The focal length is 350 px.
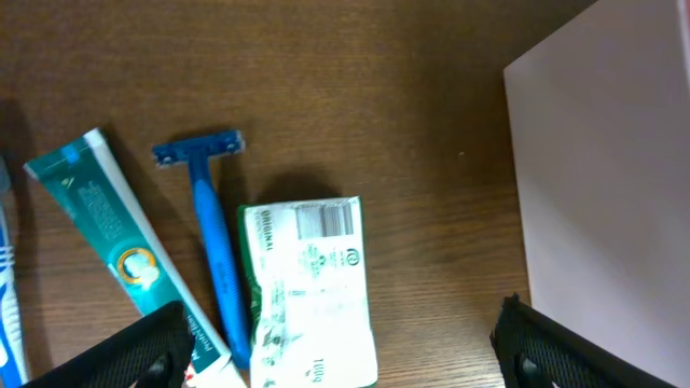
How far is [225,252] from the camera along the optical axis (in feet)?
0.531

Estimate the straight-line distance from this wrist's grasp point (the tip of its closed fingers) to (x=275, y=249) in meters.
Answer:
0.064

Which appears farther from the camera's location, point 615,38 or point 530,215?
point 530,215

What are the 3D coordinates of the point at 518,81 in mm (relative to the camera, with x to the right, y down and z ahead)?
(95, -63, 193)

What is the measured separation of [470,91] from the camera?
0.202 meters

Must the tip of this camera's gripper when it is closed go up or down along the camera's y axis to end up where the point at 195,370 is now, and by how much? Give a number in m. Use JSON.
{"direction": "down", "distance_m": 0.042}

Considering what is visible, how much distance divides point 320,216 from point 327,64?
89mm

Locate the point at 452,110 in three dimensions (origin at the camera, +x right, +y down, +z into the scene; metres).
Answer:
(0.061, -0.048, 0.199)

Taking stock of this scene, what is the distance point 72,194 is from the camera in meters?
0.159

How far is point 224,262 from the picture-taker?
161 millimetres

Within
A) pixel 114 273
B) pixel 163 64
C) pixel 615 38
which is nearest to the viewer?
pixel 615 38

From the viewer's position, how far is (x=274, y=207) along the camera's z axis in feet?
0.501

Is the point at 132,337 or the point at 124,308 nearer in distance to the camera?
the point at 132,337

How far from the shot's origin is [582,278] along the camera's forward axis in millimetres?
157

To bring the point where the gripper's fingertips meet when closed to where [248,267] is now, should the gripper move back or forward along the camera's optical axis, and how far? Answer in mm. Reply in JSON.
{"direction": "forward", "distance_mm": 63}

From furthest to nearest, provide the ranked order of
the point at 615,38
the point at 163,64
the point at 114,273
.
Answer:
the point at 163,64 → the point at 114,273 → the point at 615,38

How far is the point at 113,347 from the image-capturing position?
0.223 feet

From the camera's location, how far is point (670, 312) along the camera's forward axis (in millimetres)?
120

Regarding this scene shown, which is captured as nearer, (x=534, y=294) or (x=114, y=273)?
(x=114, y=273)

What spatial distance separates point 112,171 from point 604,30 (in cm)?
22.0

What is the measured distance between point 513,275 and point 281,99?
0.528 ft

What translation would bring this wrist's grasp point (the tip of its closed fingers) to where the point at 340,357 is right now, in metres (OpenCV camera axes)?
(-0.002, 0.036, 0.054)

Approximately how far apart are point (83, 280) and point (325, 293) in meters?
0.119

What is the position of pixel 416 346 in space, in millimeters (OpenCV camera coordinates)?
(38, 81, 186)

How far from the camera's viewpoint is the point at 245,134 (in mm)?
182

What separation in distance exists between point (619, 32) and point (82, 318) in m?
0.261

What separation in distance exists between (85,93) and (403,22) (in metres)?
0.172
